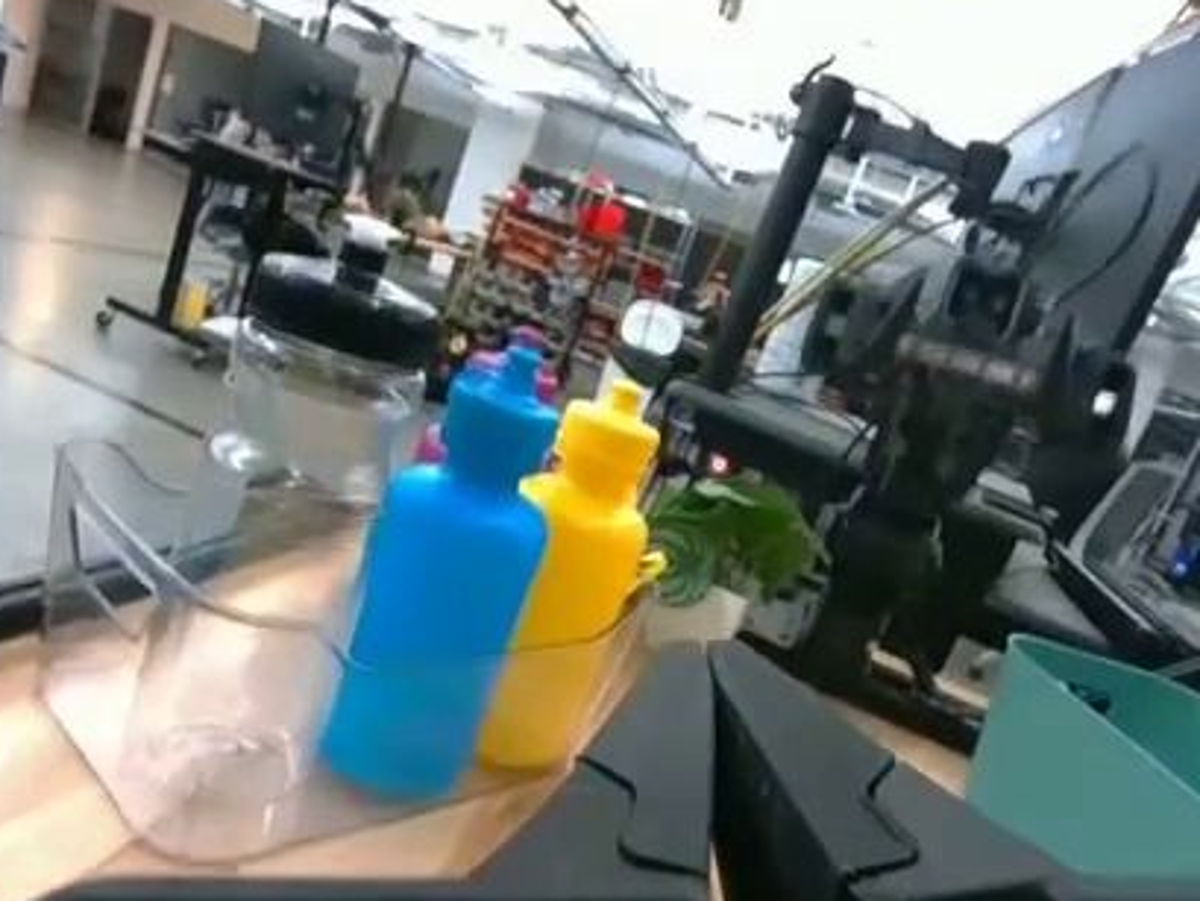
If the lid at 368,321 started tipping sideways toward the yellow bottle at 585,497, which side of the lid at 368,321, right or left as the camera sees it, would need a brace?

Right.

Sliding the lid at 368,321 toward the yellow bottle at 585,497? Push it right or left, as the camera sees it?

Right.

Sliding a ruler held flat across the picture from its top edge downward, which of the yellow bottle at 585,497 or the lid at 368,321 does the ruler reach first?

The lid.

